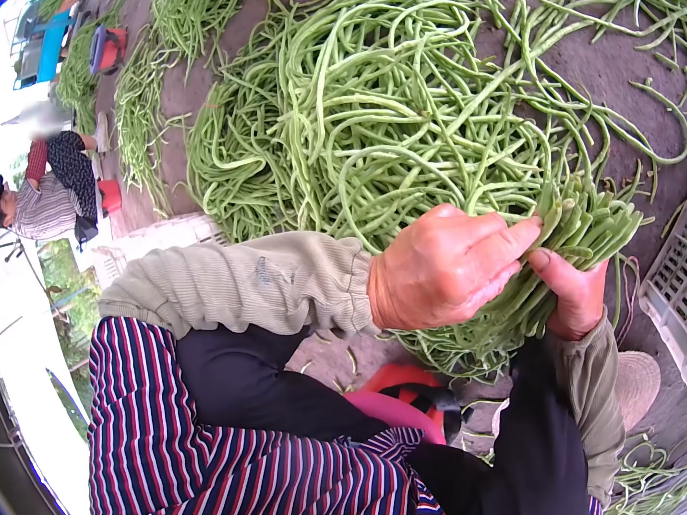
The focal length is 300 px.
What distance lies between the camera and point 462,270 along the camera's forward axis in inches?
5.96

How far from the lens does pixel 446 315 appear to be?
17.7 cm

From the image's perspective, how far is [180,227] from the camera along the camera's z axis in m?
0.631

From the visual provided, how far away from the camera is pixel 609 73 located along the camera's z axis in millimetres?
232

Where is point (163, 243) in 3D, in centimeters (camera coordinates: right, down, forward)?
(-38.6, -2.8, 54.3)

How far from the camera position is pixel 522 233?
0.519 ft

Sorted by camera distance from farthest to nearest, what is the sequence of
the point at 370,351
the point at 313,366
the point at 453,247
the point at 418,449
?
the point at 313,366 > the point at 370,351 > the point at 418,449 > the point at 453,247

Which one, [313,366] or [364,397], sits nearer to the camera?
[364,397]

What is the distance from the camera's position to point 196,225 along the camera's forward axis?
2.085 ft

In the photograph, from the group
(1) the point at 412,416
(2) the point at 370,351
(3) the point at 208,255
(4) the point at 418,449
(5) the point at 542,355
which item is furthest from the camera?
(2) the point at 370,351

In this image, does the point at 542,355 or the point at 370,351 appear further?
the point at 370,351

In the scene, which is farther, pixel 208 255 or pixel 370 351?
pixel 370 351

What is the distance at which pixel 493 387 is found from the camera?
0.510 meters

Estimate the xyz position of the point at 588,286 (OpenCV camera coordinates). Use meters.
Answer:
(0.179, 0.022, 0.162)

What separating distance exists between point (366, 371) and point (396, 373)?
0.114 metres

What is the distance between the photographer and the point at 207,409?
0.183 meters

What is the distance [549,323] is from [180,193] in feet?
3.176

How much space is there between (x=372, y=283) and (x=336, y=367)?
23.26 inches

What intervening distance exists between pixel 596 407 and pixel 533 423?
73mm

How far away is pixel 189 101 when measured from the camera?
65.8 cm

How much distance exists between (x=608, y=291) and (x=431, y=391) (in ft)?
1.216

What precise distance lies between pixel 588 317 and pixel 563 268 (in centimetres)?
5.4

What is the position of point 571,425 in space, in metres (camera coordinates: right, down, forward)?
(0.204, 0.160, 0.177)
